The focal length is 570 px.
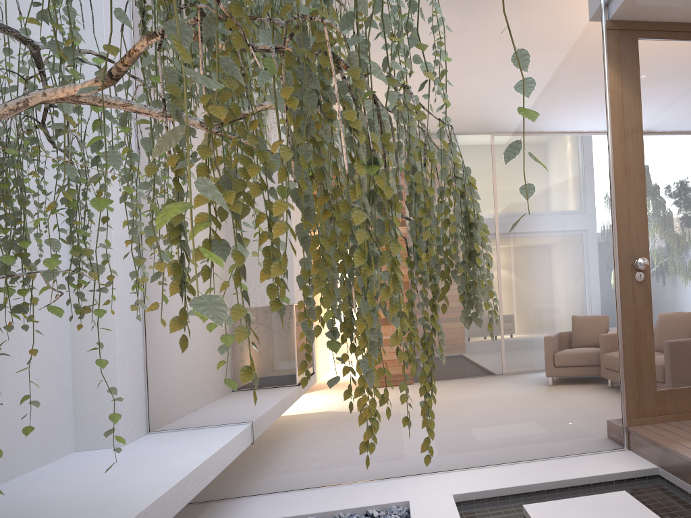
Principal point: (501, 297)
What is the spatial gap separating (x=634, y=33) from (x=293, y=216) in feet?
7.48

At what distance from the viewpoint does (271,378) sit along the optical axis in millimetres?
3018

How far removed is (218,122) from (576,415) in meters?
2.66

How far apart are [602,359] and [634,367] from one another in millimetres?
210

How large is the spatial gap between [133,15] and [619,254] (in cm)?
293

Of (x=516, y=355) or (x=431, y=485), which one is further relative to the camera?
(x=516, y=355)

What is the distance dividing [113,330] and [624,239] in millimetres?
2688

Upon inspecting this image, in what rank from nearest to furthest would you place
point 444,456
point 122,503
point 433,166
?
point 433,166 → point 122,503 → point 444,456

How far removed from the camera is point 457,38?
3259 millimetres

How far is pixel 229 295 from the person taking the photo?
2.99 metres

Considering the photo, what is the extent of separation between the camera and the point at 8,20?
7.37ft

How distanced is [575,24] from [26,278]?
301cm

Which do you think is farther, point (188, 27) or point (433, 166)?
point (433, 166)

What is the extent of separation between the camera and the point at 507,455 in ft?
10.7

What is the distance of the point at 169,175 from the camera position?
294cm

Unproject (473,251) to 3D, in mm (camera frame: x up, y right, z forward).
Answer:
(95, -69, 1188)

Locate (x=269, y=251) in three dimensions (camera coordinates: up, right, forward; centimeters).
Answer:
(6, -30, 72)

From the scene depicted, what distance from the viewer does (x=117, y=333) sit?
8.60 ft

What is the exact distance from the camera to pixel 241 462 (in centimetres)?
298

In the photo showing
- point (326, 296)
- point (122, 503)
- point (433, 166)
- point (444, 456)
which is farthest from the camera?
point (444, 456)

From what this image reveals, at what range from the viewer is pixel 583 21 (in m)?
3.41

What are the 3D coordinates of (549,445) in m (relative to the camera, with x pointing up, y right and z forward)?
(-0.87, 0.28, 3.31)

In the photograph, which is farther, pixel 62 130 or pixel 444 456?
pixel 444 456
